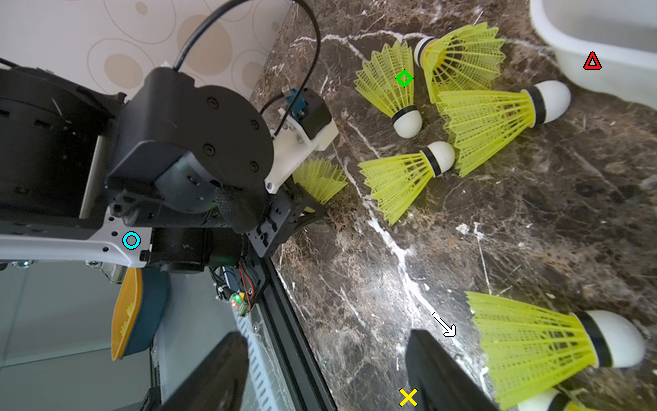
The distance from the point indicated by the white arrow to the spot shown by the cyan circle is 369 millimeters.
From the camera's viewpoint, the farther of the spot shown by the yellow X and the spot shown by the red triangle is the spot shown by the yellow X.
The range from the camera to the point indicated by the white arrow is 209 millimeters.
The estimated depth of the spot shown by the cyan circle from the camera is 316 millimeters.
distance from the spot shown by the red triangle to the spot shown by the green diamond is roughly 135 millimeters
